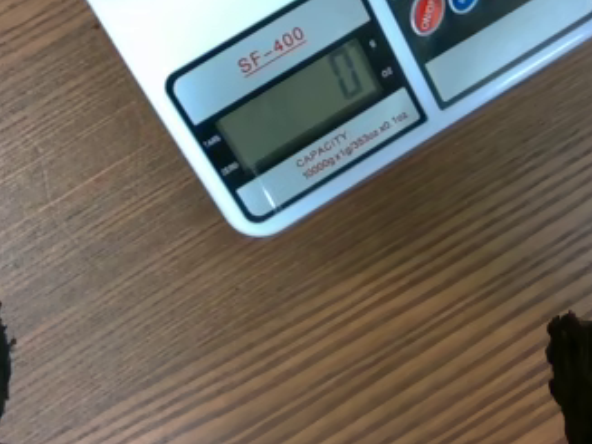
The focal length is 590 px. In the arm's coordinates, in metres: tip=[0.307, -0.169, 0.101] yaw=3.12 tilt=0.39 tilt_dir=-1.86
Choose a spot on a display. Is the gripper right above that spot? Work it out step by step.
Display: pixel (332, 84)
Where the gripper would land: (259, 217)
Error right in the image ≈ 0.023 m
Error up in the image ≈ 0.043 m
Image right, in the arm's axes = (cos(yaw), sin(yaw)) = (cos(3.12), sin(3.12)) = (-1.000, 0.022)
Image up, in the arm's axes = (-sin(yaw), cos(yaw)) = (-0.022, -1.000)
Move = error right × image right + error up × image up = 0.023 × (-1.000, 0.022) + 0.043 × (-0.022, -1.000) = (-0.024, -0.042) m
Target = tip + move = (0.307, -0.169) + (-0.024, -0.042) = (0.283, -0.211) m
Length of the move = √((-0.024)² + (-0.042)²) = 0.048 m
Lined up (within 0.02 m)? 0.048 ≥ 0.02, so no
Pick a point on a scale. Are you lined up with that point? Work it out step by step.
Scale: pixel (326, 9)
Where the gripper would land: (259, 217)
Error right in the image ≈ 0.020 m
Error up in the image ≈ 0.065 m
Image right, in the arm's axes = (cos(yaw), sin(yaw)) = (cos(3.12), sin(3.12)) = (-1.000, 0.022)
Image up, in the arm's axes = (-sin(yaw), cos(yaw)) = (-0.022, -1.000)
Move = error right × image right + error up × image up = 0.020 × (-1.000, 0.022) + 0.065 × (-0.022, -1.000) = (-0.021, -0.065) m
Target = tip + move = (0.307, -0.169) + (-0.021, -0.065) = (0.286, -0.234) m
Length of the move = √((-0.021)² + (-0.065)²) = 0.068 m
Lined up (within 0.02 m)? 0.068 ≥ 0.02, so no
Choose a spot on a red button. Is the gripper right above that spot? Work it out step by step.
Red button: pixel (428, 11)
Where the gripper would land: (259, 217)
Error right in the image ≈ 0.054 m
Error up in the image ≈ 0.066 m
Image right, in the arm's axes = (cos(yaw), sin(yaw)) = (cos(3.12), sin(3.12)) = (-1.000, 0.022)
Image up, in the arm's axes = (-sin(yaw), cos(yaw)) = (-0.022, -1.000)
Move = error right × image right + error up × image up = 0.054 × (-1.000, 0.022) + 0.066 × (-0.022, -1.000) = (-0.055, -0.065) m
Target = tip + move = (0.307, -0.169) + (-0.055, -0.065) = (0.252, -0.234) m
Length of the move = √((-0.055)² + (-0.065)²) = 0.085 m
Lined up (within 0.02 m)? 0.085 ≥ 0.02, so no
